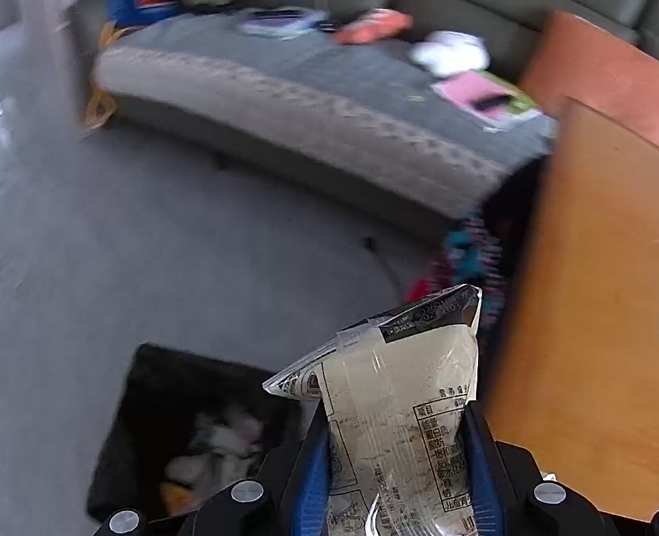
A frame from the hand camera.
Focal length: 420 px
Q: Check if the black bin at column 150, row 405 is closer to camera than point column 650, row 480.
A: no
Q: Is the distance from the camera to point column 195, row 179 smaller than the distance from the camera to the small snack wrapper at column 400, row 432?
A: no
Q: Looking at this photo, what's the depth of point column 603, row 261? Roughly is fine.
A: Maybe 27 cm.
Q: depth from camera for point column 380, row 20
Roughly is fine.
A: 109 cm or so.
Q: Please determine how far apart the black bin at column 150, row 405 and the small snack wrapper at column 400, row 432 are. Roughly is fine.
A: About 73 cm, straight-line.
